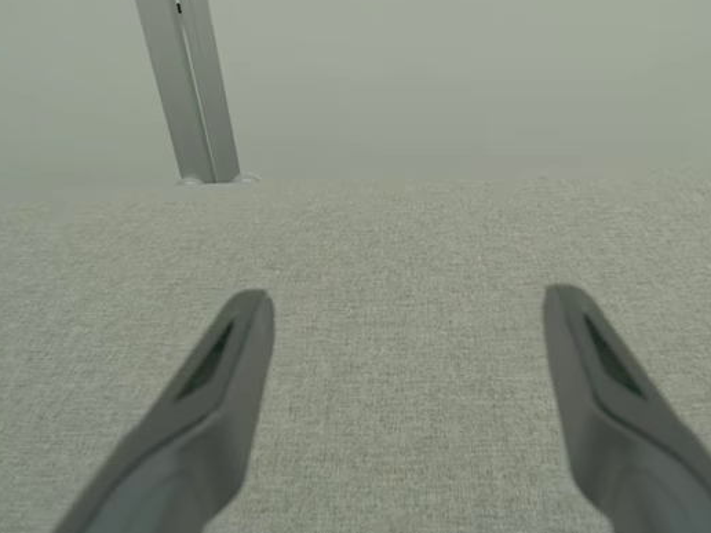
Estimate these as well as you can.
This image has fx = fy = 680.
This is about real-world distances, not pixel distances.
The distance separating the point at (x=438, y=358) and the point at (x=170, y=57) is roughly 58.1 cm.
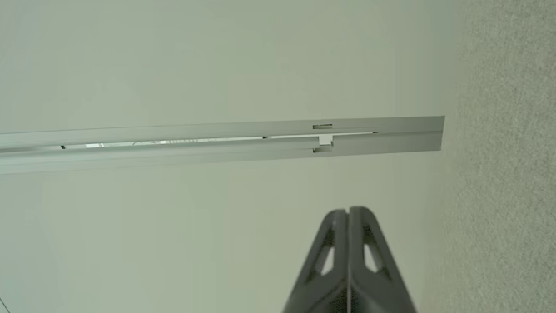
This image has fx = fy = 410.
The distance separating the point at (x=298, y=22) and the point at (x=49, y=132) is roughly 49.6 cm.
